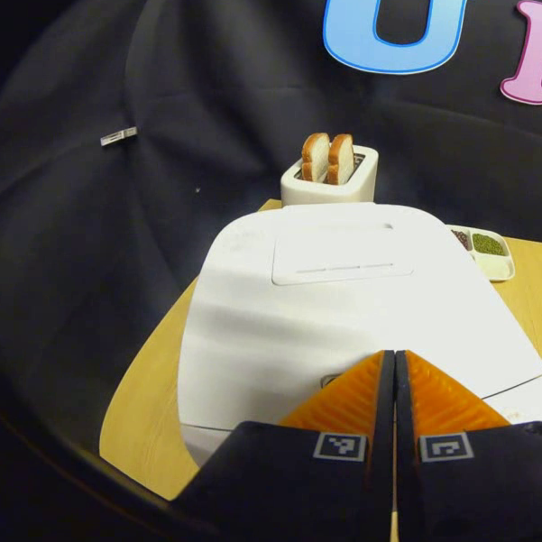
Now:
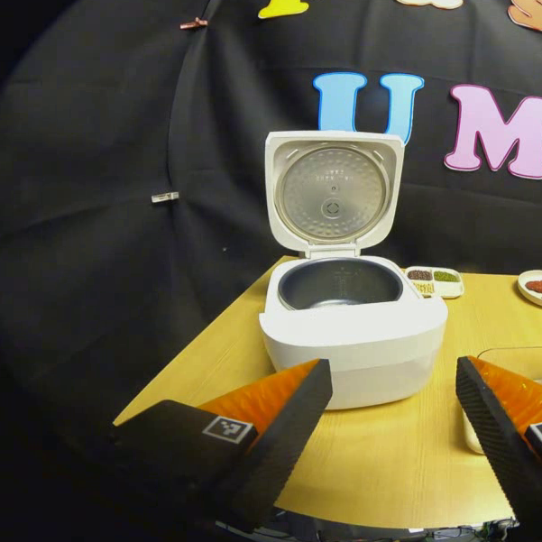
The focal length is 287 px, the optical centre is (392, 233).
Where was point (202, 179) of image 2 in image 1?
[166, 107]
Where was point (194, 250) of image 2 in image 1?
[160, 198]
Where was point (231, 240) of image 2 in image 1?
[203, 178]
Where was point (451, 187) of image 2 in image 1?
[505, 121]
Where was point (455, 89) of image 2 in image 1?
[524, 4]
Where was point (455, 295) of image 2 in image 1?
[504, 277]
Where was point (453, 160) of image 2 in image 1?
[512, 87]
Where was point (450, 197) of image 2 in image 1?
[501, 134]
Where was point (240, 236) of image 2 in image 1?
[214, 173]
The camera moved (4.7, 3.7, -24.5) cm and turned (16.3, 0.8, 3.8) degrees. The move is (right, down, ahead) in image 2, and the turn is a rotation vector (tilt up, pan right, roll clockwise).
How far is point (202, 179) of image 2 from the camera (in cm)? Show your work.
Same point in image 1: (166, 107)
Lens distortion: too large to triangulate
Depth by eye ≈ 78.6 cm
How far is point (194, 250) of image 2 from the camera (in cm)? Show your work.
Same point in image 1: (160, 198)
Lens distortion: too large to triangulate
Depth by eye ≈ 83.3 cm
